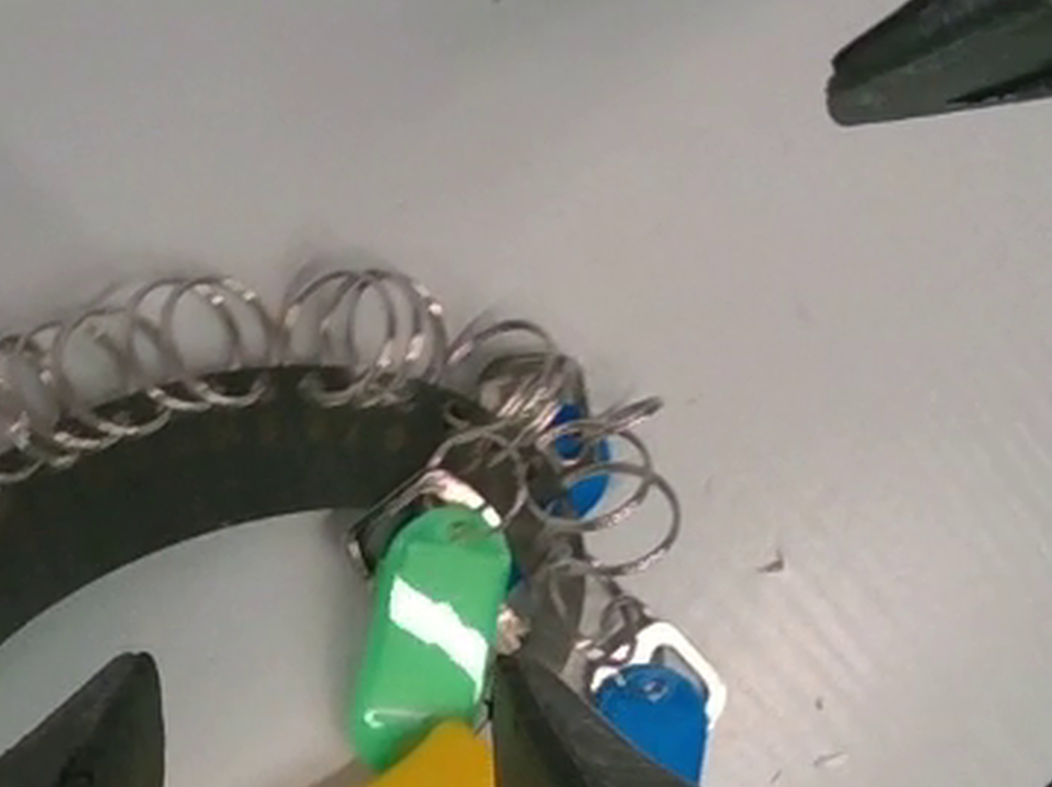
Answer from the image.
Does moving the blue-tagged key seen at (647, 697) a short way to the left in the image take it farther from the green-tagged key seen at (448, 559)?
no
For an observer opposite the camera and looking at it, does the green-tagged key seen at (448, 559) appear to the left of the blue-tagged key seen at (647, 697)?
no
